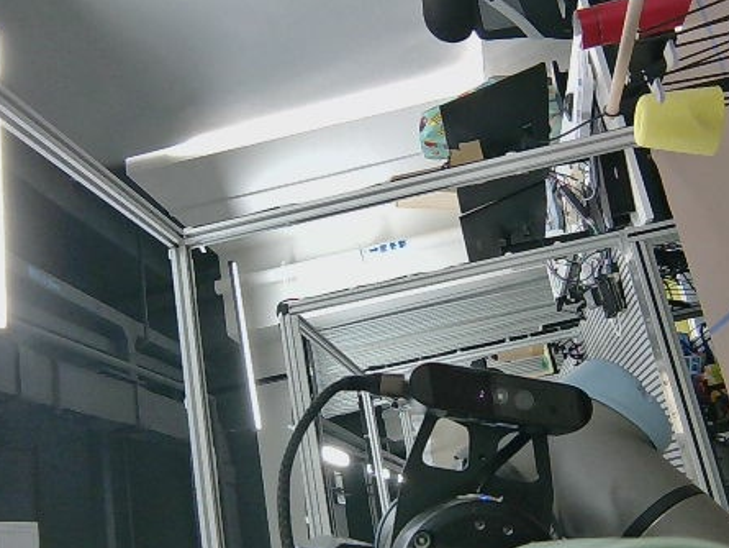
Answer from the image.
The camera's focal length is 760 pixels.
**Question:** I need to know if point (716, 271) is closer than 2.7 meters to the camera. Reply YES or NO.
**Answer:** YES.

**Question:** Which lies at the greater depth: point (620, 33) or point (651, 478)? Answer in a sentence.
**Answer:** Of point (620, 33) and point (651, 478), the one farther from the camera is point (620, 33).

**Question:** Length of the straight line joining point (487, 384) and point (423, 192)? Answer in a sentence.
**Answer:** The distance of point (487, 384) from point (423, 192) is about 1.09 meters.

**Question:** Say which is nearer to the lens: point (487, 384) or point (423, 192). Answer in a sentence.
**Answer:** Out of point (487, 384) and point (423, 192), closest to the camera is point (487, 384).

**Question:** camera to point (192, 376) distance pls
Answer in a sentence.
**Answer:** Point (192, 376) is at a depth of 1.43 meters.

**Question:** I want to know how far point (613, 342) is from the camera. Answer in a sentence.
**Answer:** In this image, the depth of point (613, 342) is roughly 2.31 meters.

